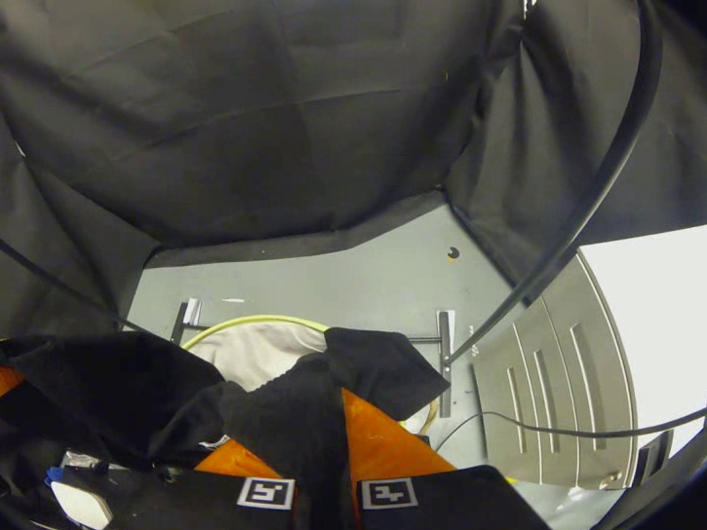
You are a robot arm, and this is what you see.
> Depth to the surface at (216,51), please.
49.8 centimeters.
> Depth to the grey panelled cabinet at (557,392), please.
33.5 centimeters.
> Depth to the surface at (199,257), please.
97.6 centimeters.
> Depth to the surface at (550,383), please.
35.8 centimeters.
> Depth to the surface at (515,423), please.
44.6 centimeters.
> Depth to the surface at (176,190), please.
75.9 centimeters.
